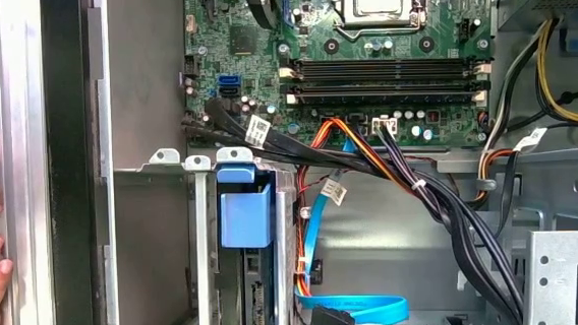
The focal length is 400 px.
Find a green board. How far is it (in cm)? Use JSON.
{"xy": [228, 45], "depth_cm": 32.6}
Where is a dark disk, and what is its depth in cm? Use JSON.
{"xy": [330, 45], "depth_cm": 32.0}
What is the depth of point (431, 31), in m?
0.316
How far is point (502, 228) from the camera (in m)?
0.254
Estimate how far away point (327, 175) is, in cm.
32.2
